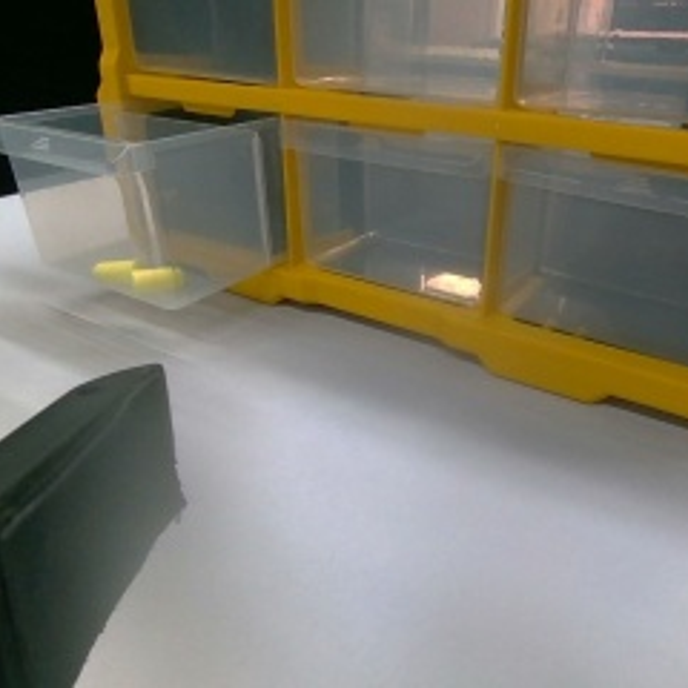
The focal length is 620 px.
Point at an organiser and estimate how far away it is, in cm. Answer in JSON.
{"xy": [150, 190], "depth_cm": 26.6}
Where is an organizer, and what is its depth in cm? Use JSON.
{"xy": [574, 167], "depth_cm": 24.4}
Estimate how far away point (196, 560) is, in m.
0.194
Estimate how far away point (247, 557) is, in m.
0.195
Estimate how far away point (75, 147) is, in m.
0.267
